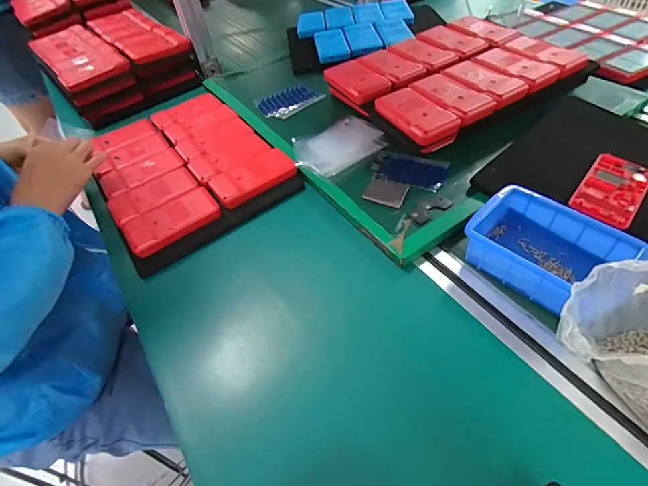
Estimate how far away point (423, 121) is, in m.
0.512
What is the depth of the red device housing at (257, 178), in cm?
54.2
